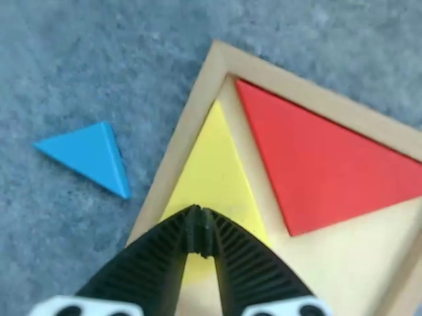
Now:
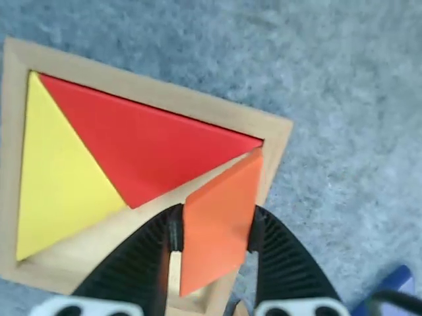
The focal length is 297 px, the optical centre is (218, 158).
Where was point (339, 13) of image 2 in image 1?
out of view
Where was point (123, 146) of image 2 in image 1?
[301, 163]
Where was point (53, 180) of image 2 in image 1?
[215, 187]
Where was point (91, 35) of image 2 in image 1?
[289, 54]
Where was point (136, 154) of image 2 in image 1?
[313, 173]
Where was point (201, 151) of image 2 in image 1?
[387, 182]
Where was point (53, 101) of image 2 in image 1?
[242, 106]
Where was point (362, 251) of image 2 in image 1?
out of view
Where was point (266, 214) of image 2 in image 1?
on the gripper
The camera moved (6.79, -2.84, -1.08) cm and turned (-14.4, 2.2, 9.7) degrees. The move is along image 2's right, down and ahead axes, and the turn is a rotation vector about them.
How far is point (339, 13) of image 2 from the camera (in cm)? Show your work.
In image 1: out of view, so can't triangulate
Estimated depth ≈ 12.0 cm
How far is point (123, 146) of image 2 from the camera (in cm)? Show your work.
In image 1: (301, 163)
Lens distortion: small
Without the rotation = (301, 163) rotated by (14.4, -2.2, -9.7) degrees = (285, 74)
Shift in x = 285 − 123 = 162 px
Pixels from centre = 285 − 218 = 67 px
Depth = (focal length × move right − pixels from centre × move ahead) / shift = (297 × 6.79 − 67 × (-1.08)) / 162 = (2016.63 − (-72.36)) / 162 = 2088.99 / 162 = 12.9 cm
